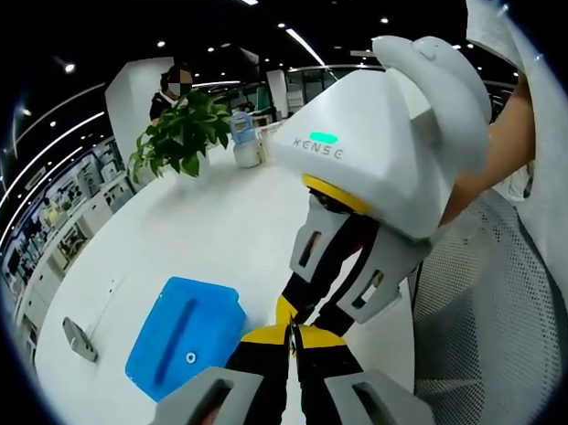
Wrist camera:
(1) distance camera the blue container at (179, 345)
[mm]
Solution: That's 195 mm.
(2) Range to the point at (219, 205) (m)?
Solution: Somewhere near 0.503 m.
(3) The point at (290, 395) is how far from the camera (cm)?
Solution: It's about 13.6 cm away.
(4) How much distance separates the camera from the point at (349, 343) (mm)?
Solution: About 177 mm from the camera.
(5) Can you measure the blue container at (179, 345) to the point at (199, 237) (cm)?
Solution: Looks like 24.7 cm.
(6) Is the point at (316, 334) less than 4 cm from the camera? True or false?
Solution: false
